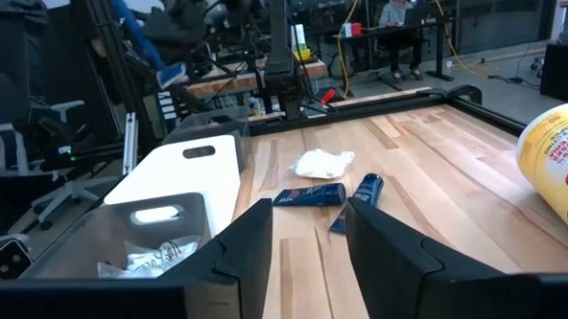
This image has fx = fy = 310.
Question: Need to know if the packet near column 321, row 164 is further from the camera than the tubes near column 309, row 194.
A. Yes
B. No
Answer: A

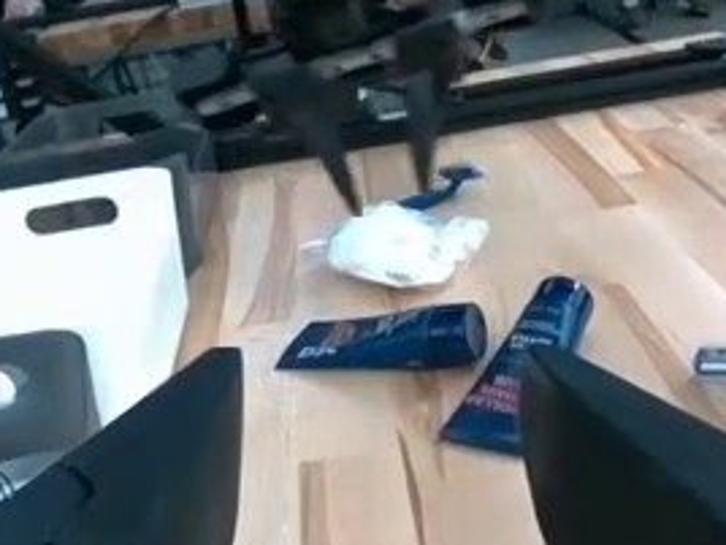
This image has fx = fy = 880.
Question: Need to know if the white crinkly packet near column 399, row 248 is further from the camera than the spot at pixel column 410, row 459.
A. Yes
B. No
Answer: A

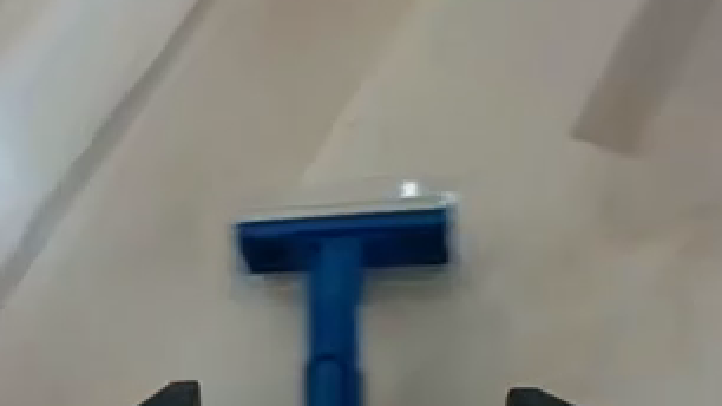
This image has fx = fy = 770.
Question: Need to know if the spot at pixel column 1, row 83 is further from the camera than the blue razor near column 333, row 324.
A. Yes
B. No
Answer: A

